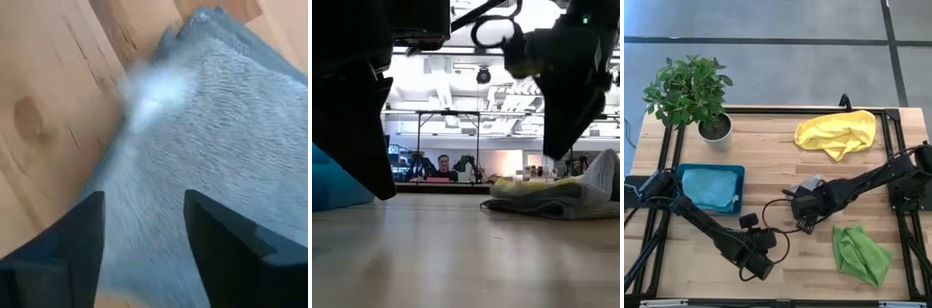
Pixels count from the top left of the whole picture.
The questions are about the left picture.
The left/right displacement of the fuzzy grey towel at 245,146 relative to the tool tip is 6.4 centimeters to the right.
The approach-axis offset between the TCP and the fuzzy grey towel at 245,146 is 6.0 centimeters.
